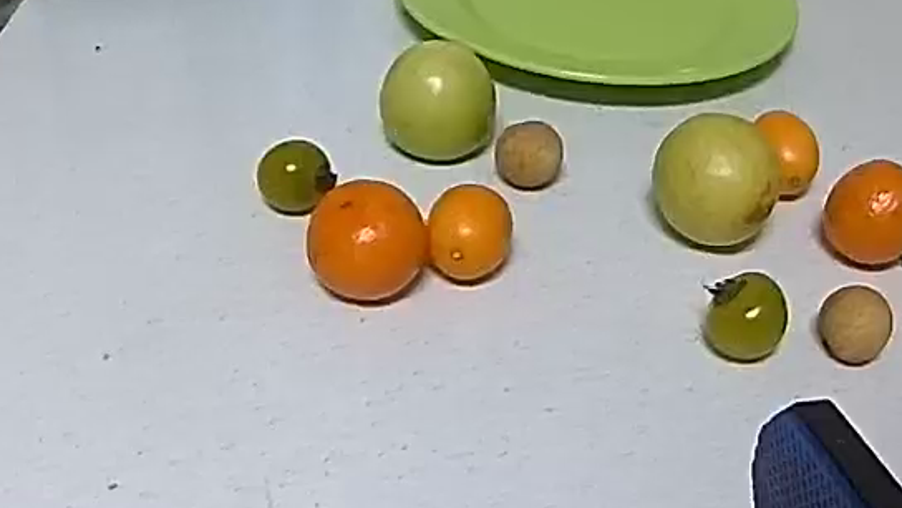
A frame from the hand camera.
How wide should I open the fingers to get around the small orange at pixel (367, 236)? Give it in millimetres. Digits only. 42
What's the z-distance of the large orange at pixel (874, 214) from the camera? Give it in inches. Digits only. 13.4
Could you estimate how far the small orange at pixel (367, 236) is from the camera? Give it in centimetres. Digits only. 34.0
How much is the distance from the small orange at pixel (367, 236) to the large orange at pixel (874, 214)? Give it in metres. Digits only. 0.190
